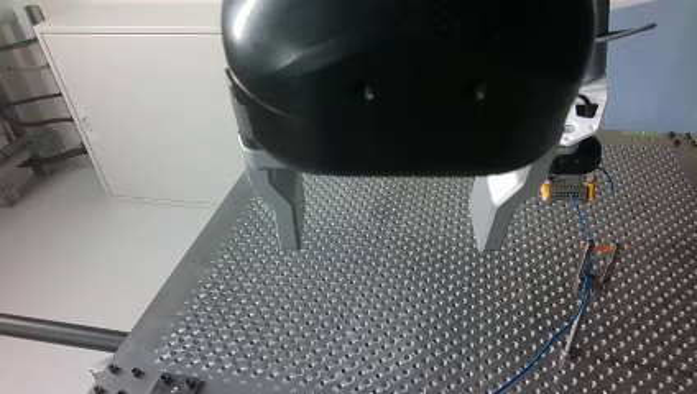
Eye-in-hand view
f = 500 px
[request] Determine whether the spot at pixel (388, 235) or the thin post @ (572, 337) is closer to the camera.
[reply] The thin post @ (572, 337), it seems.
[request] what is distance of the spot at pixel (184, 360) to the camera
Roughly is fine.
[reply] Its depth is about 60cm.
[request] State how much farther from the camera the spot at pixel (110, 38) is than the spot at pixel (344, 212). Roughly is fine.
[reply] The gap is 79cm.
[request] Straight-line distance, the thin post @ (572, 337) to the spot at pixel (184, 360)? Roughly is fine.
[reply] roughly 45cm
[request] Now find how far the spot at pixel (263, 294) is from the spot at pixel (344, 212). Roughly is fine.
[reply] Approximately 21cm.
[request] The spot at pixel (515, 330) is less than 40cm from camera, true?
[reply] No.
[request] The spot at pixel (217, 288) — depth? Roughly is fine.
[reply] Maybe 69cm.
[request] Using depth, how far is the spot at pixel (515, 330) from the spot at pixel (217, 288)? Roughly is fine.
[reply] roughly 40cm
